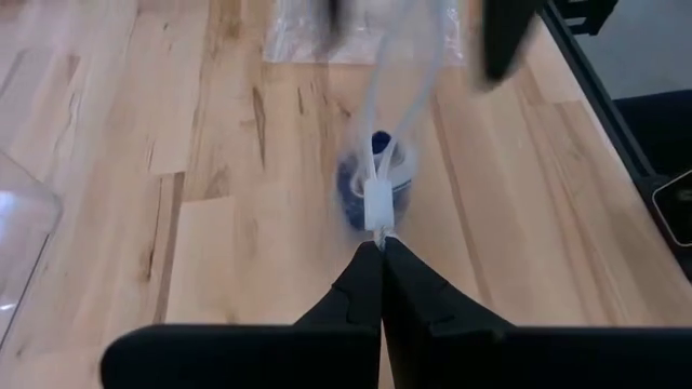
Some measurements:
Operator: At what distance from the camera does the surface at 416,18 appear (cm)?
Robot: 37.6 cm
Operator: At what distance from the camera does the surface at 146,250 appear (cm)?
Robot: 27.5 cm
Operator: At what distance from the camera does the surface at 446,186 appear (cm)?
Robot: 28.2 cm
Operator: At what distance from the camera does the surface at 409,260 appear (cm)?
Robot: 8.7 cm
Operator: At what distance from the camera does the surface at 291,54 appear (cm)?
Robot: 36.8 cm
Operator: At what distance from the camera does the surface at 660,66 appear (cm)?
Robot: 129.3 cm
